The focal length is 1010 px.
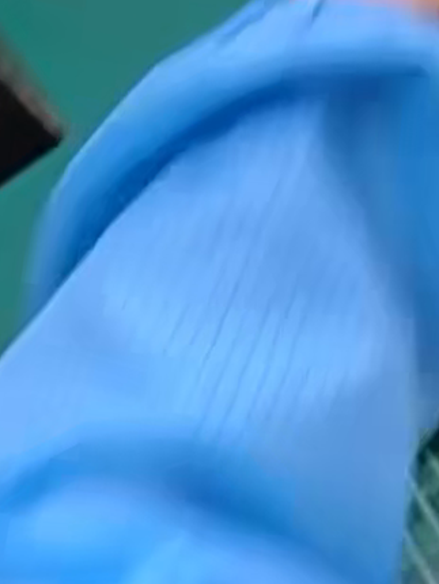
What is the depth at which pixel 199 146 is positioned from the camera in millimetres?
297

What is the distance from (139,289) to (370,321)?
6.6 centimetres

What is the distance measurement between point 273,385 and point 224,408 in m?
0.02

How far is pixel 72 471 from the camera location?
25.6cm

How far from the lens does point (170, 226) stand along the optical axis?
0.968ft

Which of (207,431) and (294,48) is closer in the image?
(207,431)

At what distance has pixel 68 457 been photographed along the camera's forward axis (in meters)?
0.26

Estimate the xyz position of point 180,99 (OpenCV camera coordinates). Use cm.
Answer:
(-1.2, -5.6, 29.4)

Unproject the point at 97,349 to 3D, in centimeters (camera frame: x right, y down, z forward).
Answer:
(-3.2, 1.5, 28.0)

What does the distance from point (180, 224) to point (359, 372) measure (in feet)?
0.22

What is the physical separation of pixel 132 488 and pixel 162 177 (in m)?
0.10

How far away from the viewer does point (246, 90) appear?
0.946 ft

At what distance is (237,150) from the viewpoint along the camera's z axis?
0.29 metres

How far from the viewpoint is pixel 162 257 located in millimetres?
291

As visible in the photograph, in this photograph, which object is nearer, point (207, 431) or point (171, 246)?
point (207, 431)

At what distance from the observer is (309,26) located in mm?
291

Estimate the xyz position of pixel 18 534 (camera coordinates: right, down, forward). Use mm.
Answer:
(-46, 56, 249)

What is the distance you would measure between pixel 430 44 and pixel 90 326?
0.13 m

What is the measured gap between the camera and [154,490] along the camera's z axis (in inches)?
9.99

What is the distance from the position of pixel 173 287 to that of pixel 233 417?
4.3cm
